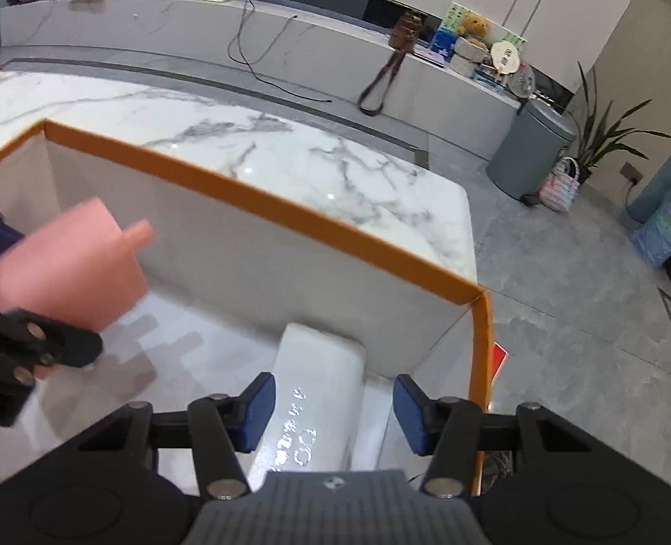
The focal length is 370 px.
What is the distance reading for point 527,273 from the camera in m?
1.125

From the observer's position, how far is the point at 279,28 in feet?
4.344

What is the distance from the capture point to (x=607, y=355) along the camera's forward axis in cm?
100.2

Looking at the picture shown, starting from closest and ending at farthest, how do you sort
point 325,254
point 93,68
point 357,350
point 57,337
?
point 57,337 < point 325,254 < point 357,350 < point 93,68

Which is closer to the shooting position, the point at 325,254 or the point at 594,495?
the point at 594,495

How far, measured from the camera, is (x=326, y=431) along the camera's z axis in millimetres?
193

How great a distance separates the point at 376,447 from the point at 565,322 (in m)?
1.092

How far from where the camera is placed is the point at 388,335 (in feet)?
0.723

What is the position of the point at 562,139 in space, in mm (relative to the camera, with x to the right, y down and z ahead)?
(879, -531, 1187)

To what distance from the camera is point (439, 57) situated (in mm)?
1430

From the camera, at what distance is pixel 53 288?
0.370 ft

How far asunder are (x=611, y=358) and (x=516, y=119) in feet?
3.302

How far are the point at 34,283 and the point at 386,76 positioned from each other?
1583 millimetres

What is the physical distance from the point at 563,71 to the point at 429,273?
6.165 ft

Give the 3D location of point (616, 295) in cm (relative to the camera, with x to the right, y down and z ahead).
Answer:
(122.2, 8.0, 127.4)

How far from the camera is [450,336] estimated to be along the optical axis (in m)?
0.201

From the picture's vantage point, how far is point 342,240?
0.181 m

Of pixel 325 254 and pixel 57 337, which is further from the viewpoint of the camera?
pixel 325 254

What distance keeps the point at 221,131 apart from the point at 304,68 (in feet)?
4.167

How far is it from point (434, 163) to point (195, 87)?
1016mm

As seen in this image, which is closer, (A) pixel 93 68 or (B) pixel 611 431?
(B) pixel 611 431

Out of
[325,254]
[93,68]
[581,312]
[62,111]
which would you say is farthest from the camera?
[93,68]

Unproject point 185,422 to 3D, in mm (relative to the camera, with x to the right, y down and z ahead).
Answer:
(-37, 36, 81)
